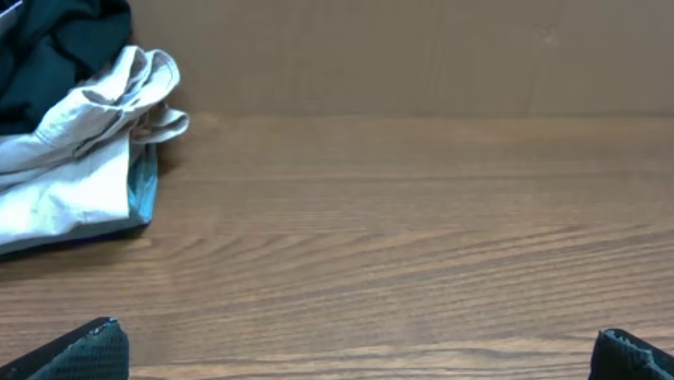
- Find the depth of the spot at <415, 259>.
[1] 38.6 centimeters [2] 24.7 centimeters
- [1] 38.6 centimeters
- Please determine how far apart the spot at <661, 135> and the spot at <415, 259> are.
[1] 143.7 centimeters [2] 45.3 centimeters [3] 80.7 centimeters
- [2] 45.3 centimeters
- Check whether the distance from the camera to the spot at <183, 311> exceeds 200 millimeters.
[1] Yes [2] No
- [1] Yes
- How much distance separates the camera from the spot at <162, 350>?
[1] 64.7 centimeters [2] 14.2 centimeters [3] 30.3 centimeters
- [3] 30.3 centimeters
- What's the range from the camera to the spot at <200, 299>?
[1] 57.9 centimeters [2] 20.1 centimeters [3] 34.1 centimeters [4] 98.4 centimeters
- [3] 34.1 centimeters
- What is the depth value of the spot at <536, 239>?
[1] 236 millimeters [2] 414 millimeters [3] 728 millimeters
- [2] 414 millimeters
